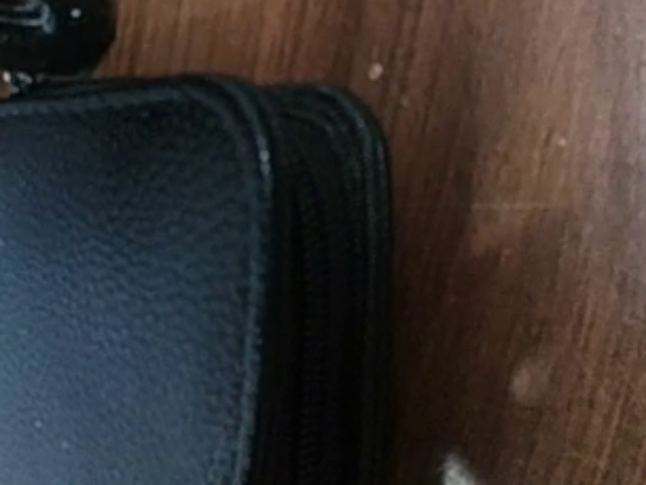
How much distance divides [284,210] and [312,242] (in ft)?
0.033

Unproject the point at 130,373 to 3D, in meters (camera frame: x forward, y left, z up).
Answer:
(0.113, 0.031, -0.022)

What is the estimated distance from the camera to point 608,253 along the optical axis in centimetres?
10.9

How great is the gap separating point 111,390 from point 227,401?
2.8cm

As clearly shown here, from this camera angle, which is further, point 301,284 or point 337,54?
point 337,54

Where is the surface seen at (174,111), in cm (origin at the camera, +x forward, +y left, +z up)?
(10.5, 2.2, 2.0)

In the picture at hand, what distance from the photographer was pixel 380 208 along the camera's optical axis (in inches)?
4.72

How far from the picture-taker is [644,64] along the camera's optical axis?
104mm

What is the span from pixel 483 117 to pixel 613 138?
2.2 centimetres

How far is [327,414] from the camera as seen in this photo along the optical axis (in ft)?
0.364

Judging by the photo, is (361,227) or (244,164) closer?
(244,164)

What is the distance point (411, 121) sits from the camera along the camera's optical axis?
123mm

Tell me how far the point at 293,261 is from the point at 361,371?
0.027 meters

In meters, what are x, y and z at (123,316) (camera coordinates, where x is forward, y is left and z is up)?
(0.114, 0.032, -0.013)

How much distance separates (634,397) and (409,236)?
0.156 feet

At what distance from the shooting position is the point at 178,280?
0.105 meters

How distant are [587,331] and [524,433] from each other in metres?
0.020

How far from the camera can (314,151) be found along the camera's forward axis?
11.2 cm

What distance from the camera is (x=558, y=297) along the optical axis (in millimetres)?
113

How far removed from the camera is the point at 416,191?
0.124 m
